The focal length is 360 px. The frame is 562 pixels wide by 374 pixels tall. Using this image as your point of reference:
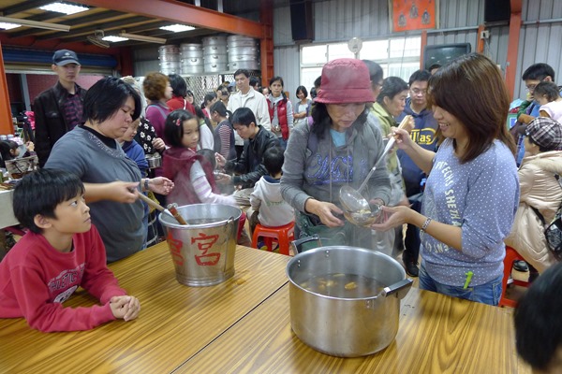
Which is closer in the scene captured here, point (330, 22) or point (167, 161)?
point (167, 161)

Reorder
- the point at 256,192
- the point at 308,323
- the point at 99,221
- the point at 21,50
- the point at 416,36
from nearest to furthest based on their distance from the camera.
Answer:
1. the point at 308,323
2. the point at 99,221
3. the point at 256,192
4. the point at 416,36
5. the point at 21,50

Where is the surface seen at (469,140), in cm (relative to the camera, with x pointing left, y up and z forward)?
(-60, 15, 115)

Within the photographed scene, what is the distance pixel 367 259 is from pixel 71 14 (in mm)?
8696

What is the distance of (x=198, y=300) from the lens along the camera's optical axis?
1221 mm

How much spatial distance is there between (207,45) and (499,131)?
28.9ft

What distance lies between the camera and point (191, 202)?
7.84ft

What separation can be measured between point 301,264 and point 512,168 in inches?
28.0

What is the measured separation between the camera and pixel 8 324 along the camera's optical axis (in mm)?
1110

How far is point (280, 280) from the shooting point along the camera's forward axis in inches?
53.5

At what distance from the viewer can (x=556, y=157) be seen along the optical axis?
93.6 inches

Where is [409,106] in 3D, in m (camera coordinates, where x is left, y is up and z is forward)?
(-1.06, 0.67, 3.01)

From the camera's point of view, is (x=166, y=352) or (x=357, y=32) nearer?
(x=166, y=352)

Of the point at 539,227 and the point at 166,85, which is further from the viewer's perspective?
the point at 166,85

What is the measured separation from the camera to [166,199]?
2674 millimetres

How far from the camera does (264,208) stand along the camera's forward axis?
9.61 ft

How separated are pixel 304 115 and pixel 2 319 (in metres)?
6.52

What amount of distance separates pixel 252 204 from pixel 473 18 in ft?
21.2

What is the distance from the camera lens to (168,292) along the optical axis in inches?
50.3

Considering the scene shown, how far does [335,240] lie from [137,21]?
322 inches

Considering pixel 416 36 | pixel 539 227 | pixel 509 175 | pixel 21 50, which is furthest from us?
pixel 21 50

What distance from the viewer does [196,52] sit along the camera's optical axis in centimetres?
915

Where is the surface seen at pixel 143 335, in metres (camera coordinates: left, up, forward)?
(0.39, -0.43, 1.05)
